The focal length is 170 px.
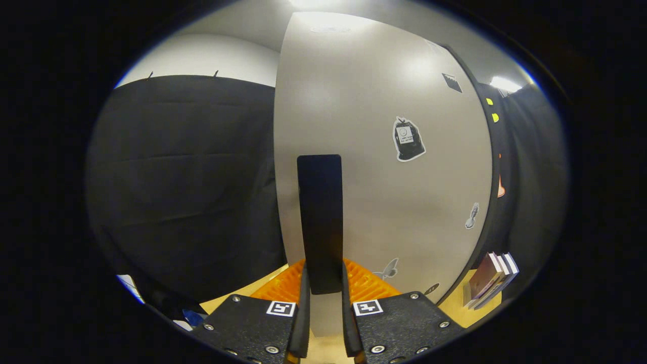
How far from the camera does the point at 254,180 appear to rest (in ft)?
3.561

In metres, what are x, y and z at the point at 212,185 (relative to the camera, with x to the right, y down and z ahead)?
(-0.710, -0.020, 0.840)

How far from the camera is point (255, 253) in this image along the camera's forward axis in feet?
3.421

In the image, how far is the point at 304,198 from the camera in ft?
0.368

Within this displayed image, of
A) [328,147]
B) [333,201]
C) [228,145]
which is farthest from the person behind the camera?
[228,145]

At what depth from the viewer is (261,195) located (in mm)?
1115

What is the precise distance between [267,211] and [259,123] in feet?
2.536

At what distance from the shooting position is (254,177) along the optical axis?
1.087 m

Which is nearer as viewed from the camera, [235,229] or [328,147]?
[328,147]

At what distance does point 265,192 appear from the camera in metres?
1.141

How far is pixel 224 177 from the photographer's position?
0.910 metres

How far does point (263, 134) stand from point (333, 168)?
123.9 centimetres

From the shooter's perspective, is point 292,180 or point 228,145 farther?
point 228,145

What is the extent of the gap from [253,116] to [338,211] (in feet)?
4.224

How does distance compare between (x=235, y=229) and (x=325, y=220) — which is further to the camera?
(x=235, y=229)

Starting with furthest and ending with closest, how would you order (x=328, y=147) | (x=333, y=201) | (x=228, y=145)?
(x=228, y=145) → (x=328, y=147) → (x=333, y=201)

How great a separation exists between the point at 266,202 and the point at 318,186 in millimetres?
1127

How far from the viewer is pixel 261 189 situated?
112.2 cm

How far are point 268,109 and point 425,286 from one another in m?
1.507

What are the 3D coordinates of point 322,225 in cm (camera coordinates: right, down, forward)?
(-0.4, 3.0, 11.6)

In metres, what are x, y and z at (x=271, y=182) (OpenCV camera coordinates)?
(-0.421, -0.050, 1.185)

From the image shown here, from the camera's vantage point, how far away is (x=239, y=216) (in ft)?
3.234

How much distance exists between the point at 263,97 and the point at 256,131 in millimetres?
388
